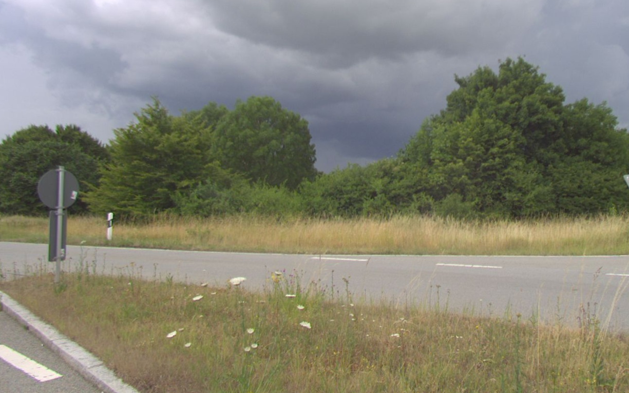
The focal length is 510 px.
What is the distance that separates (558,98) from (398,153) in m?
10.1

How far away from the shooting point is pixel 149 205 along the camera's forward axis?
27106mm

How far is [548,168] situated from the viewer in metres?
27.6

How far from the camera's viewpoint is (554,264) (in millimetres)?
10911

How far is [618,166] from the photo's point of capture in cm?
2738

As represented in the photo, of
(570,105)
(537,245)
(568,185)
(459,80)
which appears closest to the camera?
(537,245)

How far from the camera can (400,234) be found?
16.5 meters

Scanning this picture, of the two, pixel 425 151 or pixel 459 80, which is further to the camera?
pixel 459 80

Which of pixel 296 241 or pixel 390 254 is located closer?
pixel 390 254

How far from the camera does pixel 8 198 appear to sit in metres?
39.1

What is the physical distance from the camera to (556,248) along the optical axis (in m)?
14.9

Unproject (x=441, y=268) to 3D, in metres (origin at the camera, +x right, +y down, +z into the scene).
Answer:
(2.64, 1.46, 10.47)

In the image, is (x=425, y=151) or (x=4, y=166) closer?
(x=425, y=151)

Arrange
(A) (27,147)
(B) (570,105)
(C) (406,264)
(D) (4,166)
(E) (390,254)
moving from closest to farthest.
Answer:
1. (C) (406,264)
2. (E) (390,254)
3. (B) (570,105)
4. (D) (4,166)
5. (A) (27,147)

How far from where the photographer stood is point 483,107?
96.5ft

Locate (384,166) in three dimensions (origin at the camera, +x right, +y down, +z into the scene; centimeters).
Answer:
(402, -166, 2889)

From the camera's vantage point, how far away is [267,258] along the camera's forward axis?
515 inches

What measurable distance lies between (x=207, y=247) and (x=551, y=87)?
73.9ft

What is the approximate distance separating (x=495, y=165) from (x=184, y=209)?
15.9 meters

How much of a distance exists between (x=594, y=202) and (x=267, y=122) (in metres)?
21.4

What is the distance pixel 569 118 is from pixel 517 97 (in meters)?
3.38

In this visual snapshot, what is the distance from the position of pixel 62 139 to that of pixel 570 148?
43.1 meters

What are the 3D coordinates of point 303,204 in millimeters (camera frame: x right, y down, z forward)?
(-558, 407, 27383)
